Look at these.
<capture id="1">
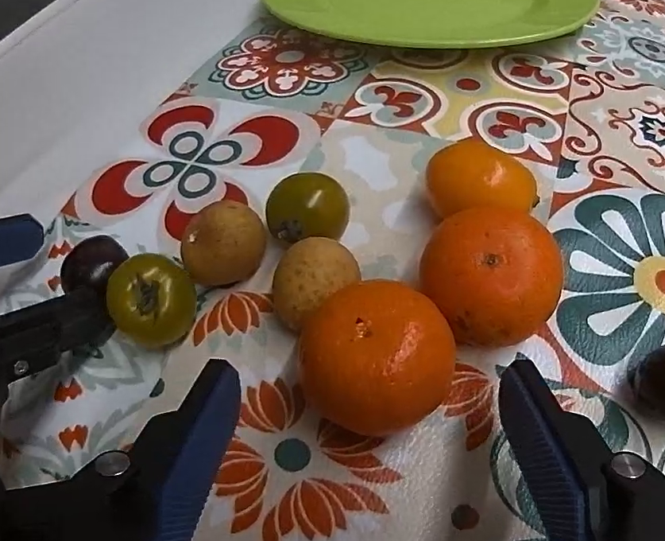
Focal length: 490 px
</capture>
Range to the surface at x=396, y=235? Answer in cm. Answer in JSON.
{"result_cm": 16.7}
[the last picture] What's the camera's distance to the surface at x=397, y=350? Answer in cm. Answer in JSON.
{"result_cm": 10.8}
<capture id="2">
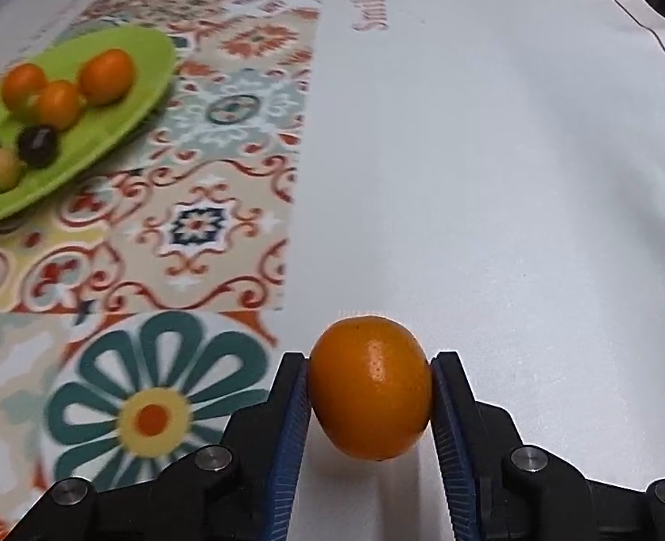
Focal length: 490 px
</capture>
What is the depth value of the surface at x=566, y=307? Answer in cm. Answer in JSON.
{"result_cm": 16.4}
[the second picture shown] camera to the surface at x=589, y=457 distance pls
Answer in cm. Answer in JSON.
{"result_cm": 13.0}
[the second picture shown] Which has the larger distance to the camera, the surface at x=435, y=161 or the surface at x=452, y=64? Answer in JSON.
{"result": "surface at x=452, y=64"}
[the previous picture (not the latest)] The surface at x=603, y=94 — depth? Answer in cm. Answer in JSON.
{"result_cm": 20.3}
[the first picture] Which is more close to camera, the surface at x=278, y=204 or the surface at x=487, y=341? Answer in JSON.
{"result": "surface at x=487, y=341"}
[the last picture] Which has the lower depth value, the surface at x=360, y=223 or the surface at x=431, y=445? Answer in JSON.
{"result": "surface at x=431, y=445"}
